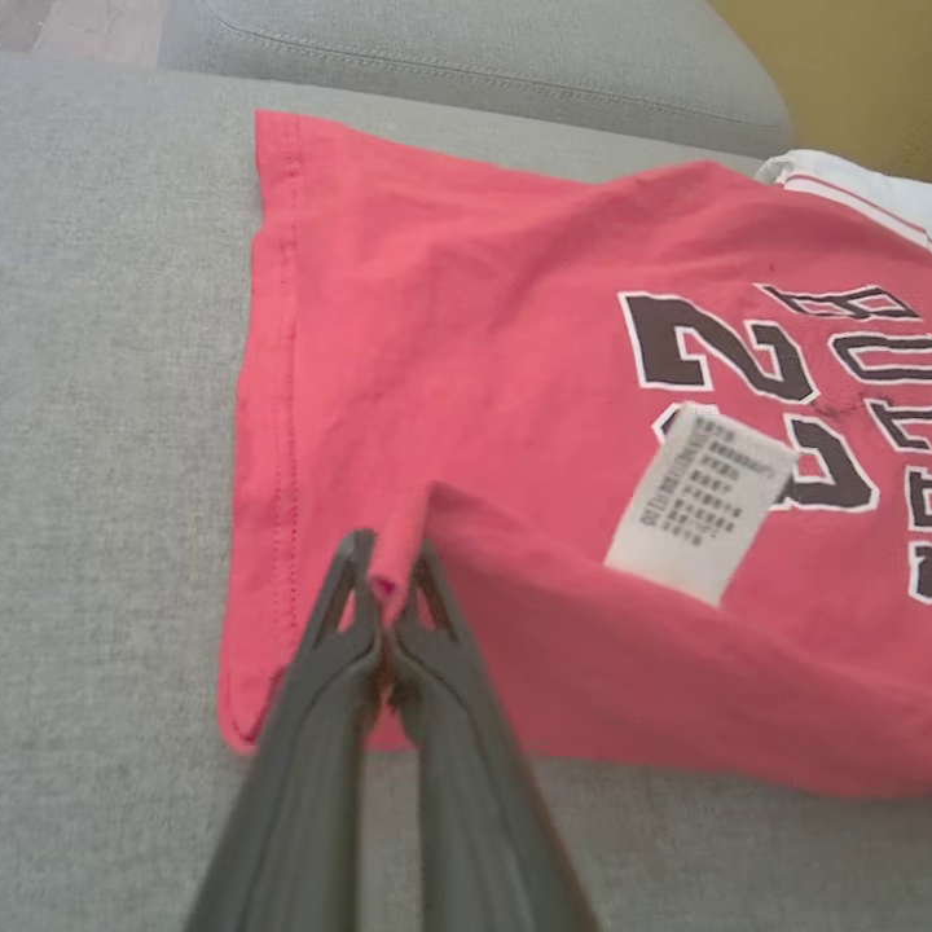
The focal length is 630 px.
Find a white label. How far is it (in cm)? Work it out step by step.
Position in the image: (700, 500)
Endpoints: (662, 584), (743, 425)
Apparent size = √((743 - 662)² + (584 - 425)²) = 178 px
Physical size ≈ 3.3 cm
Depth = focal length · physical size / apparent size = 630 · 3.3 / 178 = 11.7 cm
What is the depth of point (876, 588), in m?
0.198
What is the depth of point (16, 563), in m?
0.159
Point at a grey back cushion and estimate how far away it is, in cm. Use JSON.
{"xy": [462, 51], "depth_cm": 47.4}
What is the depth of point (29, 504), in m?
0.168
